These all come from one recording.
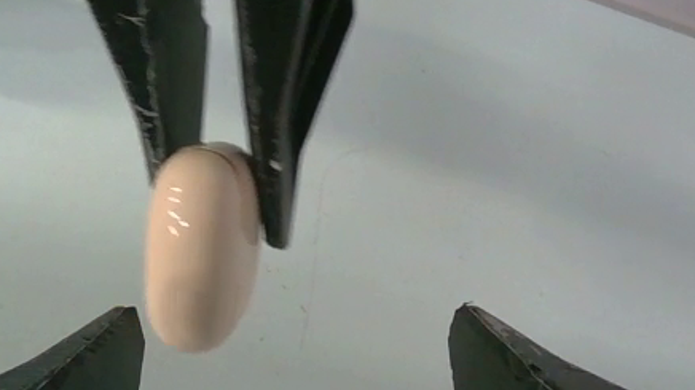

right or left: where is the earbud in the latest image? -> left
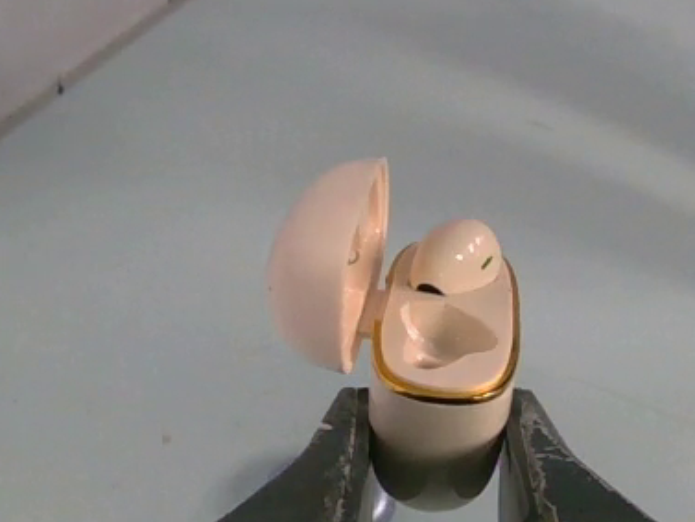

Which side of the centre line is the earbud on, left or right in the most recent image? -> right
